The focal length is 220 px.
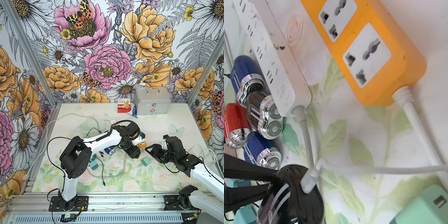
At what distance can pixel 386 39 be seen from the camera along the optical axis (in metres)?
0.17

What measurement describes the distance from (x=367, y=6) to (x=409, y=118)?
0.09m

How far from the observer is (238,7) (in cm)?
34.2

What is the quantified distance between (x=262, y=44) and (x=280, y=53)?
0.04 m

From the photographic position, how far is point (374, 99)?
173mm

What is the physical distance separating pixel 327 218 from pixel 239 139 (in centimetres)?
19.9

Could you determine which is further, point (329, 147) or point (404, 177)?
point (329, 147)

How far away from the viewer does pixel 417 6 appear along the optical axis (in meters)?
0.18

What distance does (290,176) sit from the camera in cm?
16.9

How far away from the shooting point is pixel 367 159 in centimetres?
21.4

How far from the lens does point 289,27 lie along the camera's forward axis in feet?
0.97

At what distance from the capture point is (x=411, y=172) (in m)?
0.18

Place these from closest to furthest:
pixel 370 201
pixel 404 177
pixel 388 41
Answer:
pixel 388 41
pixel 404 177
pixel 370 201

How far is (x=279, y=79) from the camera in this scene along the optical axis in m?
0.27

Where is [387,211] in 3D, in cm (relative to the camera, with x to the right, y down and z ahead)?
(4.6, 8.5, 20.0)

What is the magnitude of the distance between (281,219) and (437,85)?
0.481 ft

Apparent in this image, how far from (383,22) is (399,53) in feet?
0.09

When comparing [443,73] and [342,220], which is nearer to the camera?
[443,73]

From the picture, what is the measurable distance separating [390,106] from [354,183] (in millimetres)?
83

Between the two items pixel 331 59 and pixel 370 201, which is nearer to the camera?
pixel 370 201

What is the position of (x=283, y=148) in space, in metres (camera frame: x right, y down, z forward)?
(-0.075, 0.049, 0.309)

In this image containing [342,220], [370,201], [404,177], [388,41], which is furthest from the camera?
[342,220]

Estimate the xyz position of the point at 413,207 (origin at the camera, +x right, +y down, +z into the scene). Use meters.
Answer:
(0.053, 0.062, 0.153)
